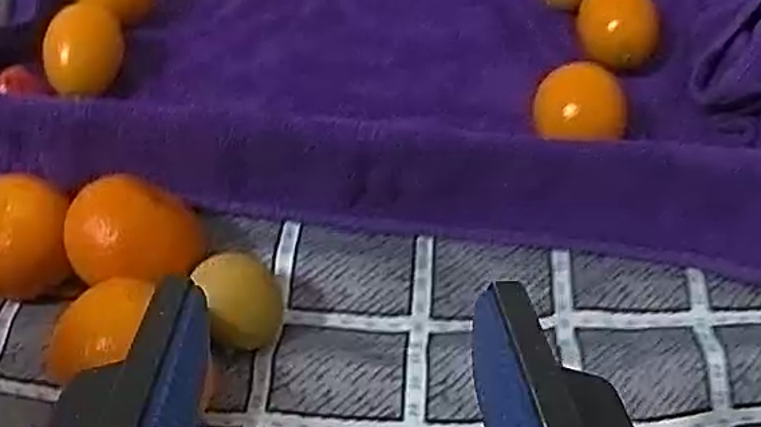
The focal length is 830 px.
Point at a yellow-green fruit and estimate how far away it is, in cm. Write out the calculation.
Pixel: (239, 300)
Edge pixels: (225, 251), (262, 349)
Size in the image = sqrt((262 - 225)^2 + (349 - 251)^2) = 105 px
Physical size ≈ 2.9 cm
Distance = focal length * physical size / size in the image = 830 * 2.9 / 105 = 22.9 cm
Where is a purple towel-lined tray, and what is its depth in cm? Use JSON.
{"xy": [365, 40], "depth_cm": 33.4}
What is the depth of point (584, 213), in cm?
24.0
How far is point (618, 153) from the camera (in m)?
0.231
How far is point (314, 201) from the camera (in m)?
0.256
